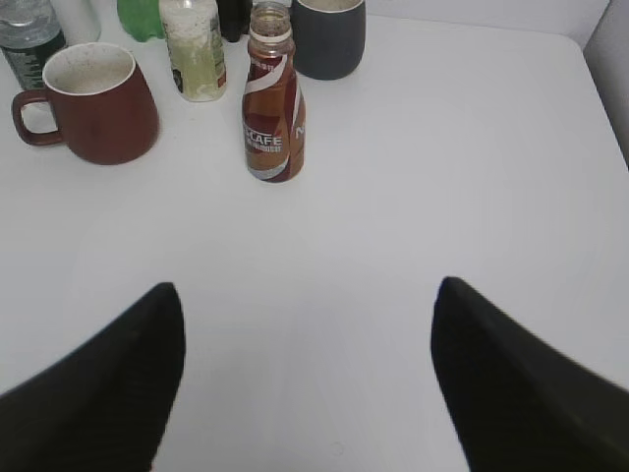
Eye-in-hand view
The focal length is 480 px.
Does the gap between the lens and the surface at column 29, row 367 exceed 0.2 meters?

Yes.

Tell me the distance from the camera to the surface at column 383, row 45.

Looking through the camera, the surface at column 383, row 45 is about 0.598 meters away.

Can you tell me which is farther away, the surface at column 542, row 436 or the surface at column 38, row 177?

Between the surface at column 542, row 436 and the surface at column 38, row 177, the object deeper in the scene is the surface at column 38, row 177.

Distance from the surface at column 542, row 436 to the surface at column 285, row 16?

Measured point to point, the surface at column 285, row 16 and the surface at column 542, row 436 are 0.342 meters apart.

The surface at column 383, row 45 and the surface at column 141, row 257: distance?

The segment joining the surface at column 383, row 45 and the surface at column 141, row 257 has a length of 0.388 meters.

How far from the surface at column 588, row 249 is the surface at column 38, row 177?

The Euclidean distance from the surface at column 38, row 177 to the surface at column 588, row 249 measures 0.499 meters.

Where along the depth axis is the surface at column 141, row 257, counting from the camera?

The surface at column 141, row 257 has a depth from the camera of 0.403 meters.

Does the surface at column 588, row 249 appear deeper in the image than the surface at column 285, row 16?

Yes.

